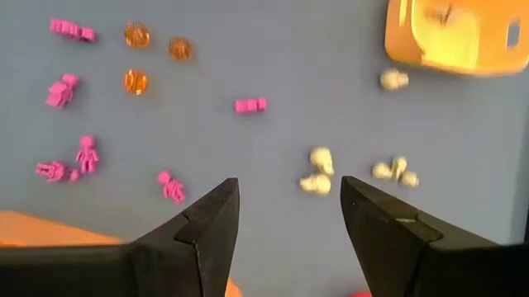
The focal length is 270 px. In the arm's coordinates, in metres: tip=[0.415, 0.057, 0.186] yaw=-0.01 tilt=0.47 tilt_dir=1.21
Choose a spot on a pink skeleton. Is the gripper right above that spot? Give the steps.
Pink skeleton: at (173, 188)
Where the gripper would land: (243, 177)
Gap right in the image: about -0.071 m
Gap up in the image: about -0.010 m
Image right, in the arm's axes = (cos(yaw), sin(yaw)) = (cos(-0.01), sin(-0.01)) = (1.000, -0.010)
Image up, in the arm's axes = (-sin(yaw), cos(yaw)) = (0.010, 1.000)
Move = gap right * image right + gap up * image up = -0.071 * (1.000, -0.010) + (-0.010) * (0.010, 1.000) = (-0.071, -0.009) m
New position = tip + move = (0.415, 0.057) + (-0.071, -0.009) = (0.344, 0.048) m
Distance to move = sqrt((-0.071)^2 + (-0.009)^2) = 0.072 m
Lined up (within 0.02 m)? 0.072 >= 0.02, so no
